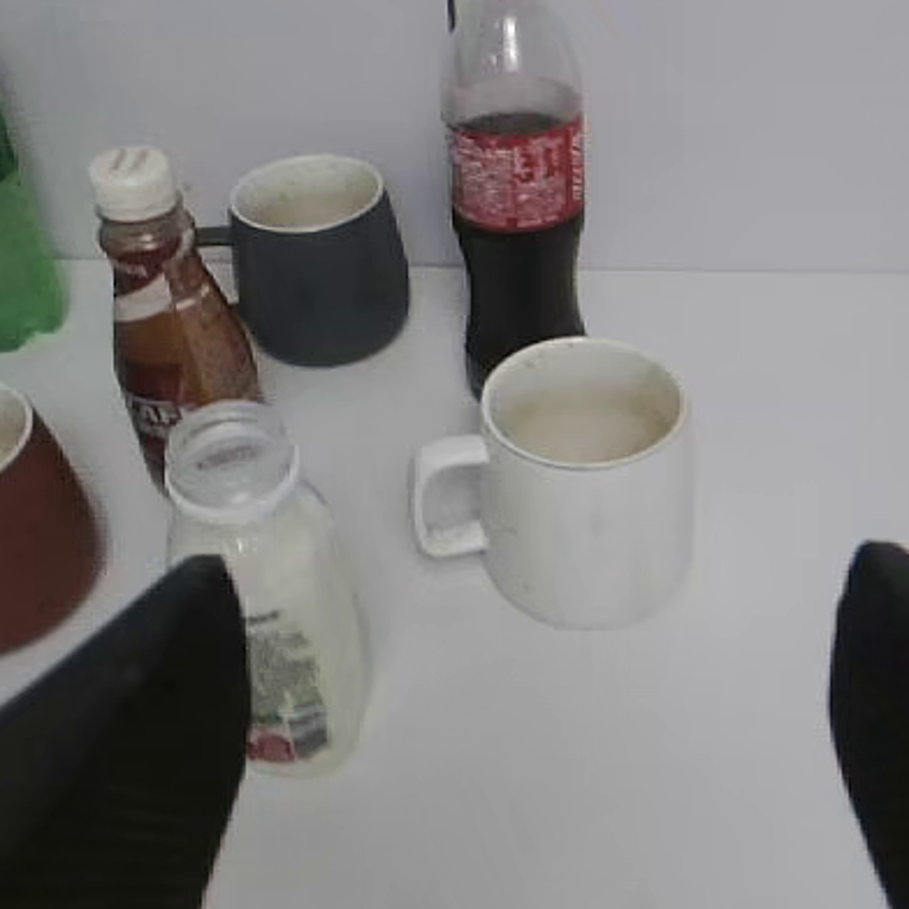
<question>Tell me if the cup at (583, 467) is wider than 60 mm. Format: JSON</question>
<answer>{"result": true}</answer>
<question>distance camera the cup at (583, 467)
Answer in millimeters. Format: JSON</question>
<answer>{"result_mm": 410}</answer>
